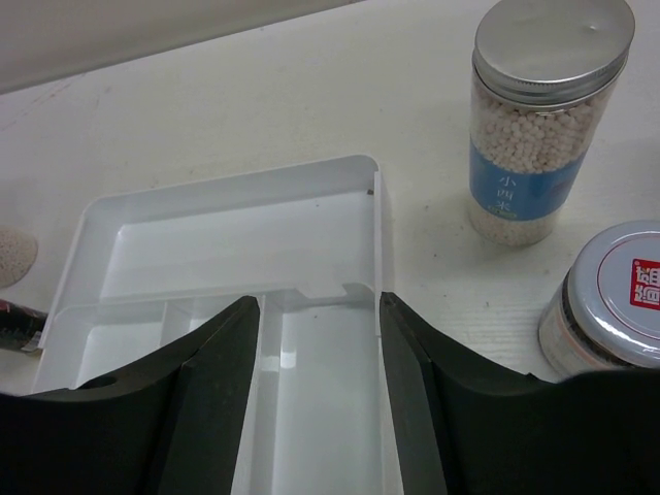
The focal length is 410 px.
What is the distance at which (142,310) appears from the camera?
324 millimetres

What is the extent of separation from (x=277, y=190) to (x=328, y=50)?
0.18 m

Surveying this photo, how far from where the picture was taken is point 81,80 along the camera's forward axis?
54.0cm

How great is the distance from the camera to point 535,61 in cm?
15.7

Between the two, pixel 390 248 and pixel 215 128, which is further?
pixel 215 128

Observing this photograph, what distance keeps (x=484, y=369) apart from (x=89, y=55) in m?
0.68

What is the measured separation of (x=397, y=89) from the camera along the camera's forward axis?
0.37 m

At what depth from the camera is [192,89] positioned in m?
0.46

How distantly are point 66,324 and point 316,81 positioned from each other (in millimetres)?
315

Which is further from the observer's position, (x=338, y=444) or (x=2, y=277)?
(x=2, y=277)

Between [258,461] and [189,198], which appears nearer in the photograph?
[258,461]

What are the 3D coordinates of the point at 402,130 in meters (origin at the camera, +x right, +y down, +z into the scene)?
(0.061, -0.104, 0.349)

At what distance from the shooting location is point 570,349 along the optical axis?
0.639ft

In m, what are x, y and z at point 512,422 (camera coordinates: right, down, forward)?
(0.020, 0.019, 0.044)

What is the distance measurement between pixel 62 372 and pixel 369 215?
0.28m

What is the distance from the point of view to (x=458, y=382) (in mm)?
68

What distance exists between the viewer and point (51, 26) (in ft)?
1.72
